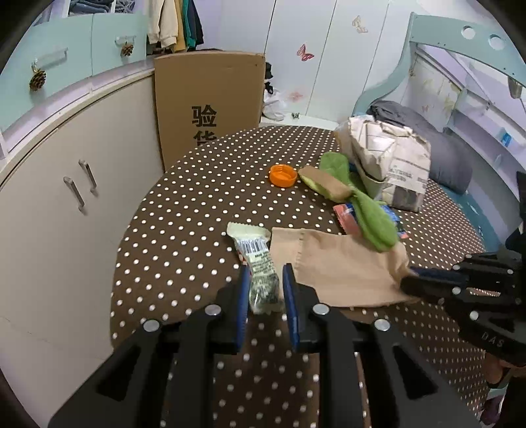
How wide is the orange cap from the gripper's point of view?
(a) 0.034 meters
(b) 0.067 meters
a
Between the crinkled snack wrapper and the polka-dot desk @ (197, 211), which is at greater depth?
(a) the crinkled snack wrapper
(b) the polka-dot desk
b
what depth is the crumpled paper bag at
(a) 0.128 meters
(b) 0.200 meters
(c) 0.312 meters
b
